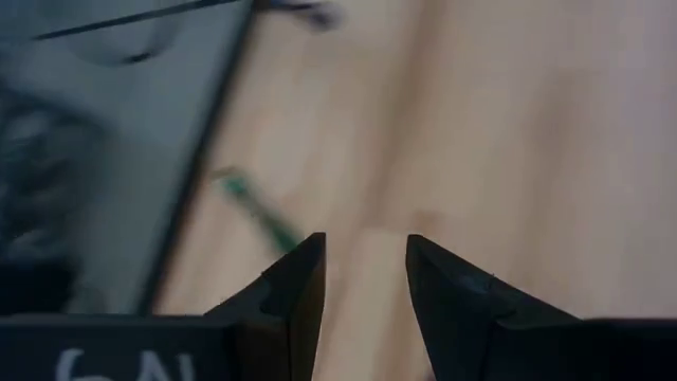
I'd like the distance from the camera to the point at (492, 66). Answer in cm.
About 31.2 cm
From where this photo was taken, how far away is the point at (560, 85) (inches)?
About 11.1 in
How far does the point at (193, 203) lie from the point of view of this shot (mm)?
About 445 mm
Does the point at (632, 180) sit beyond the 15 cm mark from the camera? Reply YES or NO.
YES
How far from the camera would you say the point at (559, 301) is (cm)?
About 24.0 cm
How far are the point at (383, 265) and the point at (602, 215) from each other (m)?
About 0.169 m
